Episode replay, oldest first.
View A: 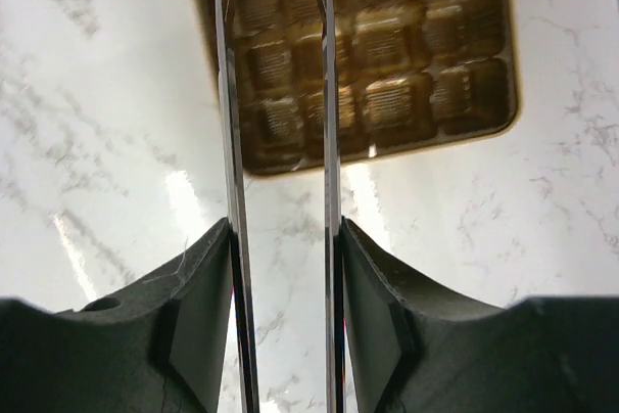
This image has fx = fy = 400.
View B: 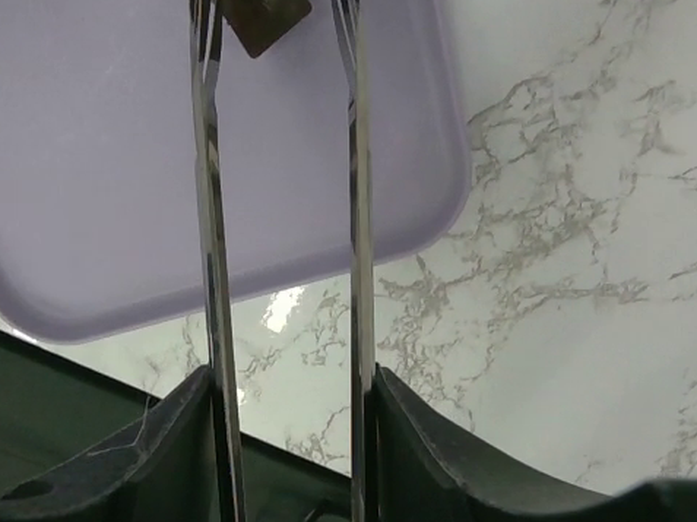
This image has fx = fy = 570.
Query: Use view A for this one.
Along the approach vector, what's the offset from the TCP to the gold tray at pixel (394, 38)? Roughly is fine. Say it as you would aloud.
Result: Sixteen centimetres
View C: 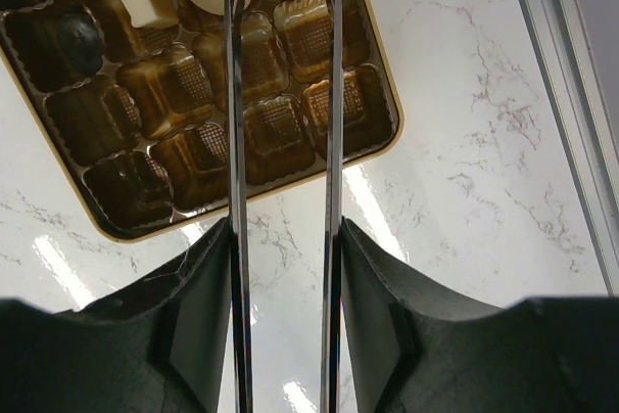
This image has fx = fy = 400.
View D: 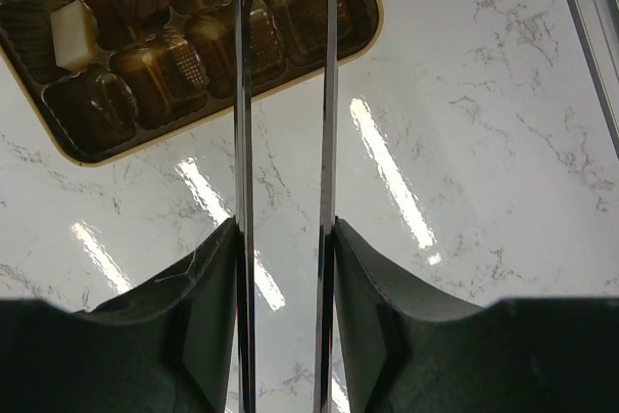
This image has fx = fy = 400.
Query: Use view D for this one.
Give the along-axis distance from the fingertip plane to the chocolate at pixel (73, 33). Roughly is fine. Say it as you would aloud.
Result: Twelve centimetres
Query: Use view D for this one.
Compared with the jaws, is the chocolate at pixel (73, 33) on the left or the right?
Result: Left
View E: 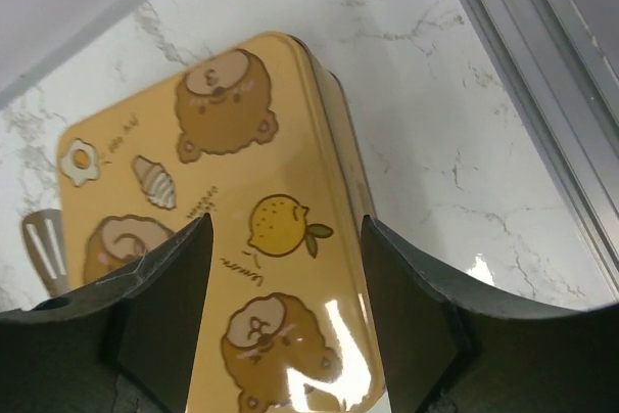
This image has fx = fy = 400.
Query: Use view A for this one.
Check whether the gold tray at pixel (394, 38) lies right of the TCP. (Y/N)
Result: Y
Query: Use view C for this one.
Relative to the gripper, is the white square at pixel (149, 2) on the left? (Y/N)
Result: Y
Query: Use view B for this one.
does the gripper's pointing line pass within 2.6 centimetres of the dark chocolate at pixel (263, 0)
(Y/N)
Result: N
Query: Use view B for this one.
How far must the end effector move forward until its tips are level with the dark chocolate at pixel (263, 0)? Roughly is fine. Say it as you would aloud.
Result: Twelve centimetres
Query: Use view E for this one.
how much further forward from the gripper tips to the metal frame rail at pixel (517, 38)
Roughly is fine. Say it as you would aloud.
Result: Twelve centimetres
